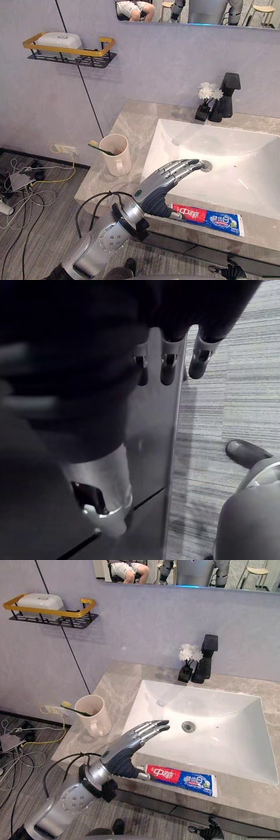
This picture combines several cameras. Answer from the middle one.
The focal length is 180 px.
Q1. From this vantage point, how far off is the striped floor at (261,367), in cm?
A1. around 54 cm

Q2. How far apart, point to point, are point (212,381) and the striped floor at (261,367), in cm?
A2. around 14 cm

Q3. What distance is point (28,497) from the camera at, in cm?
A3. around 9 cm

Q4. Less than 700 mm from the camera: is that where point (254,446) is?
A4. yes

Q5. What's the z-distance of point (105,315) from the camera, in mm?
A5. around 46 mm

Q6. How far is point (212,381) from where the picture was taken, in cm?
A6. around 59 cm

